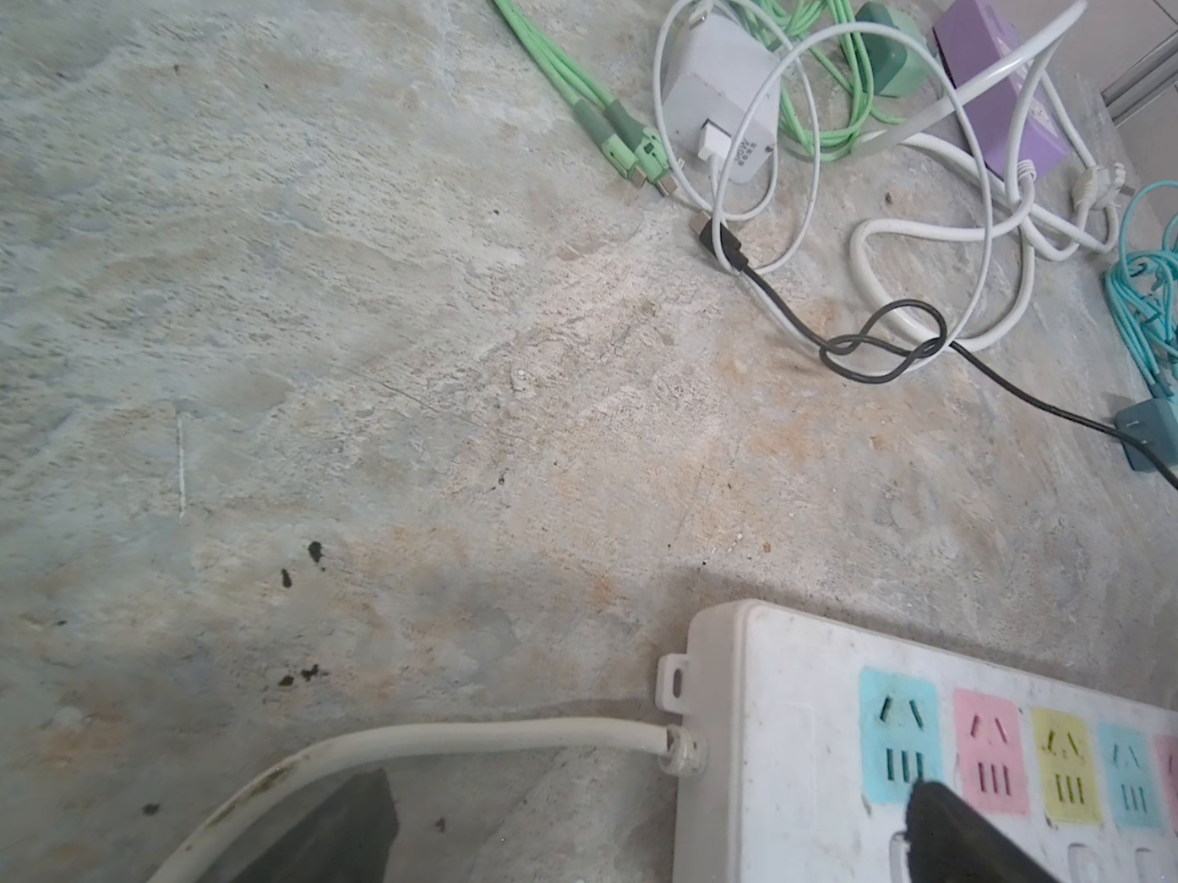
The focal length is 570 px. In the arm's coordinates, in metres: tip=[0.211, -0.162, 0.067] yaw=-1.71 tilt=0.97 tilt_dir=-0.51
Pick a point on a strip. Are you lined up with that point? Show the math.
Strip: pixel (795, 727)
Where the gripper would land, going straight down: (526, 784)
Offset right in the image ≈ 0.063 m
Offset up in the image ≈ 0.012 m
Image right, in the arm's axes = (cos(yaw), sin(yaw)) = (cos(-1.71), sin(-1.71)) = (-0.139, -0.990)
Image up, in the arm's axes = (-sin(yaw), cos(yaw)) = (0.990, -0.139)
Move = offset right * image right + offset up * image up = 0.063 * (-0.139, -0.990) + 0.012 * (0.990, -0.139) = (0.003, -0.064) m
Goal = tip + move = (0.211, -0.162) + (0.003, -0.064) = (0.214, -0.226) m
Distance to move = sqrt(0.003^2 + (-0.064)^2) = 0.064 m
Lined up (within 0.02 m)? 0.064 >= 0.02, so no
